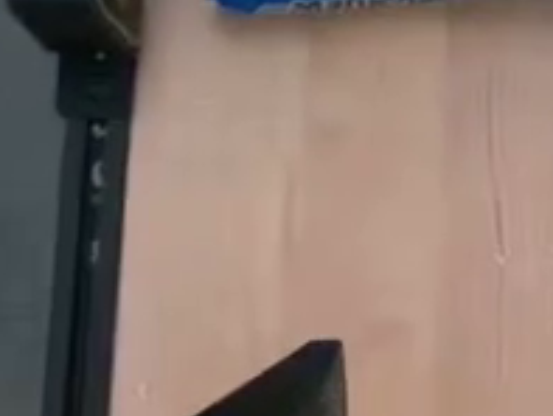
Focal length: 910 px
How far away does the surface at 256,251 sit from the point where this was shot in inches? About 12.1 inches.
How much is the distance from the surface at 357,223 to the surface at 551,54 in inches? About 3.6 inches.
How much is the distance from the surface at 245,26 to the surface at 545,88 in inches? About 4.1 inches.
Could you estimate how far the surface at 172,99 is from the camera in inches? About 12.4 inches.
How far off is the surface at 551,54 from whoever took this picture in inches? About 12.2 inches.
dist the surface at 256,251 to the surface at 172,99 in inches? About 2.3 inches.
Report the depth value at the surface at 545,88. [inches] About 12.2 inches.
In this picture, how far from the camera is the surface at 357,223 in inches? About 12.0 inches.
